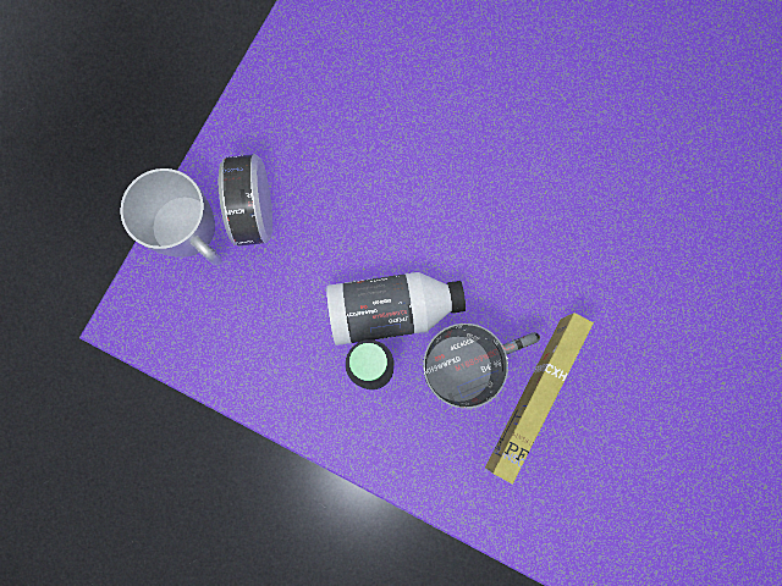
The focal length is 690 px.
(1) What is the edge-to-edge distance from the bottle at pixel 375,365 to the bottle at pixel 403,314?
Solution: 4 mm
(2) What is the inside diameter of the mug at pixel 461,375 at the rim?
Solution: 72 mm
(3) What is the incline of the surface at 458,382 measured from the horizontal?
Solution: 0°
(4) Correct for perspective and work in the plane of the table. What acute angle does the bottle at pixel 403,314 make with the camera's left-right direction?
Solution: 9°
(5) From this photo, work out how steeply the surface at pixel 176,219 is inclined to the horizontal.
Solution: 0°
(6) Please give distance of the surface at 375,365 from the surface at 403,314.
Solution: 88 mm
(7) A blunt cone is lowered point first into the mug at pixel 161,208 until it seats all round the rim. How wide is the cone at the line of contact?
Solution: 71 mm
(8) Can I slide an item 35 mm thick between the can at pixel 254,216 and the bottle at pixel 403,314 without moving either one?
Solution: yep
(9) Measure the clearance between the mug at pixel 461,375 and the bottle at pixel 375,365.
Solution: 26 mm
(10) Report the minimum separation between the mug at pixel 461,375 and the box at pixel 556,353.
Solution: 15 mm
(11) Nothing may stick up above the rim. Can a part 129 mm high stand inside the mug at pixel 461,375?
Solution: nope
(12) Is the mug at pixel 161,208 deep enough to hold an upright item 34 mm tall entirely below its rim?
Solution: yep
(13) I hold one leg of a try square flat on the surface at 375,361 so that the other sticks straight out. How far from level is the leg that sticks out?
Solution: 90°
